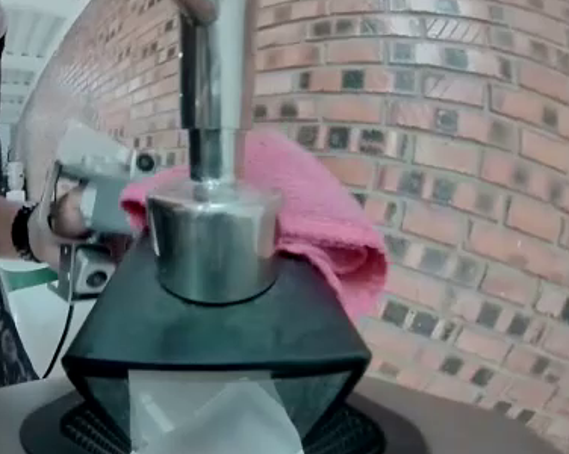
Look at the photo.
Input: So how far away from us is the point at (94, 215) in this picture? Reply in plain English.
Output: Looking through the camera, the point at (94, 215) is about 11.1 centimeters away.
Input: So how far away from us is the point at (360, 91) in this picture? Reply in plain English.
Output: Measured from the camera, the point at (360, 91) is 42.9 centimeters away.
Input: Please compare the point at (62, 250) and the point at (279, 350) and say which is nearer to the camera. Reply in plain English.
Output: The point at (62, 250) and the point at (279, 350) differ in depth, and the closer of them is the point at (279, 350).
